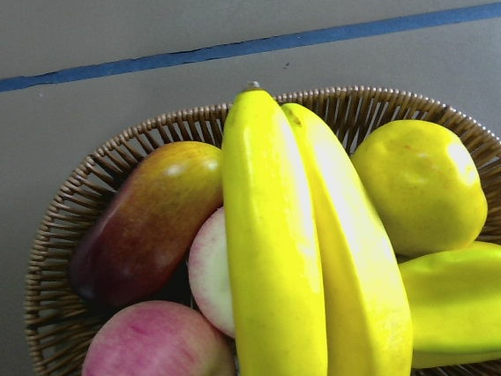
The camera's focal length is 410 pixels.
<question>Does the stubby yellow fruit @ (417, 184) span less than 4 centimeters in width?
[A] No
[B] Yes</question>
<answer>A</answer>
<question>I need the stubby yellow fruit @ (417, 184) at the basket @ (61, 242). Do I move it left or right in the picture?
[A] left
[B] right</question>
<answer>A</answer>
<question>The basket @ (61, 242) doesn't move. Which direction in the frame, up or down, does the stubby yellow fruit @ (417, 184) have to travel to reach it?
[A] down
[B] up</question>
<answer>A</answer>
